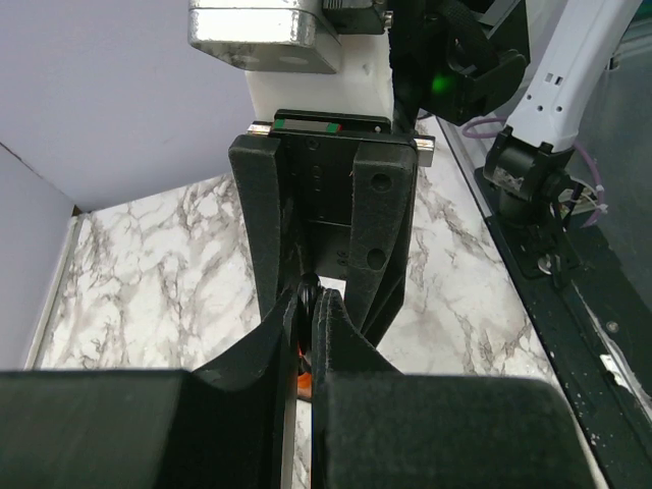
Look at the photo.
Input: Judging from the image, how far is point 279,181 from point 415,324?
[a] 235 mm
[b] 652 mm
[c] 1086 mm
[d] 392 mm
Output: [d]
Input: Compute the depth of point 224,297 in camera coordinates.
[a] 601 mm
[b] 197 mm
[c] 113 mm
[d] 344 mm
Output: [a]
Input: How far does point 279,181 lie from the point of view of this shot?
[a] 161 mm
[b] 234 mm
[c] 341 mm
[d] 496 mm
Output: [a]
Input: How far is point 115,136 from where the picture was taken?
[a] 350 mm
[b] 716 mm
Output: [b]
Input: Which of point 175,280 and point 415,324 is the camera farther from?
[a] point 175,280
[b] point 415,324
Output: [a]
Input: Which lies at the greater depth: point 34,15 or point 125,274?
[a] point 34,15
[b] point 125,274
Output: [b]
